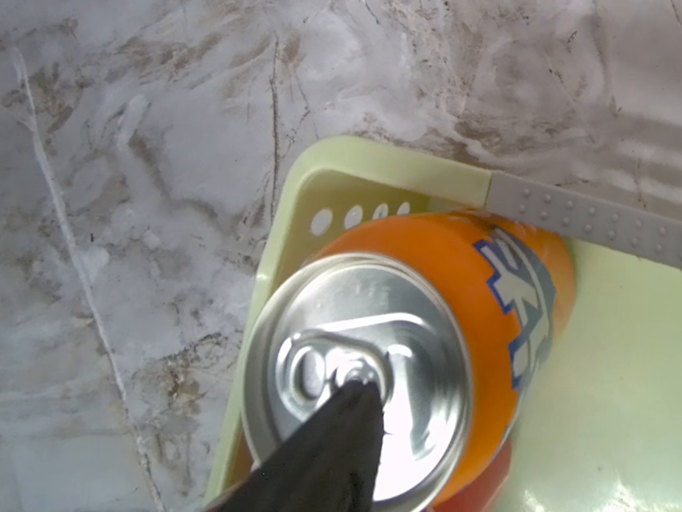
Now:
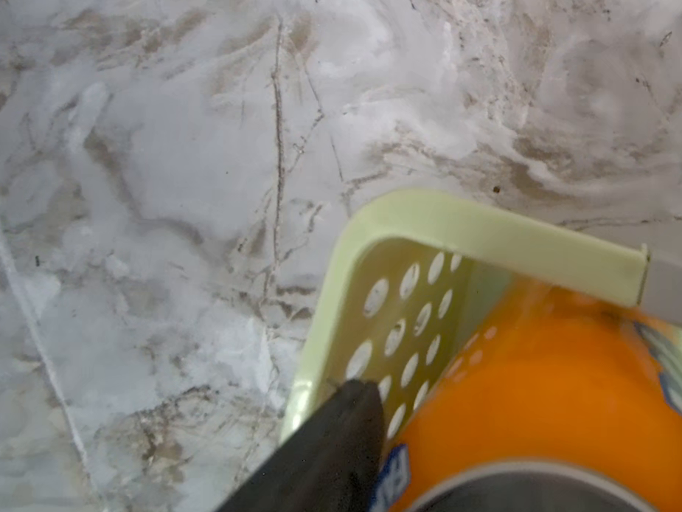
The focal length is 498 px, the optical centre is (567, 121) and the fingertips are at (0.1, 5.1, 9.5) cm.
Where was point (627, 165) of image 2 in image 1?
[544, 140]
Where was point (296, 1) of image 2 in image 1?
[289, 23]
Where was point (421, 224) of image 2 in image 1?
[346, 159]
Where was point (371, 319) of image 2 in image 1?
[317, 238]
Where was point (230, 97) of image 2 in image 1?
[238, 100]
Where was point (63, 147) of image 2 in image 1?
[113, 146]
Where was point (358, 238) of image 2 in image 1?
[301, 173]
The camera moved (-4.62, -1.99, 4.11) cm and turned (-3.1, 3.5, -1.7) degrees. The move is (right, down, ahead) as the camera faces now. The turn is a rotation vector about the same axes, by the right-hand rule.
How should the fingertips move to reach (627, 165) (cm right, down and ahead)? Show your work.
Same point in image 1: (544, 140)
Lens distortion: small
Without the rotation = (544, 140) rotated by (3.1, -3.5, 1.7) degrees = (513, 112)
Parallax in x = 513 − 627 = -114 px
Pixels from centre = 513 − 567 = -54 px
Depth = (focal length × move right − pixels from centre × move ahead) / parallax = (498 × (-4.62) − (-54) × 4.11) / (-114) = (-2300.76 − (-221.94)) / (-114) = -2078.82 / (-114) = 18.2 cm
Right of the camera = (x − centre x) × depth / focal length = (627 − 567) × 18.2 / 498 = 2.2 cm
Down from the camera = (y − centre y) × depth / focal length = (165 − 121) × 18.2 / 498 = 1.6 cm
Offset = (right, down, depth) − fingertips = (2.2, 1.6, 18.2) − (0.1, 5.1, 9.5) = (2.1, -3.5, 8.7) cm
Between the fingers? no
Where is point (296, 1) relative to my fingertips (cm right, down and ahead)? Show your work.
Same point in image 1: (289, 23)
Lens distortion: small
Without the rotation = (289, 23) rotated by (3.1, -3.5, 1.7) degrees = (247, -19)
Parallax in x = 247 − 296 = -49 px
Pixels from centre = 247 − 567 = -320 px
Depth = (focal length × move right − pixels from centre × move ahead) / parallax = (498 × (-4.62) − (-320) × 4.11) / (-49) = (-2300.76 − (-1315.2)) / (-49) = -985.56 / (-49) = 20.1 cm
Right of the camera ≈ -11.0 cm
Down from the camera ≈ -4.5 cm
Offset = (right, down, depth) − fingertips = (-11.0, -4.5, 20.1) − (0.1, 5.1, 9.5) = (-11.1, -9.6, 10.6) cm
Between the fingers? no
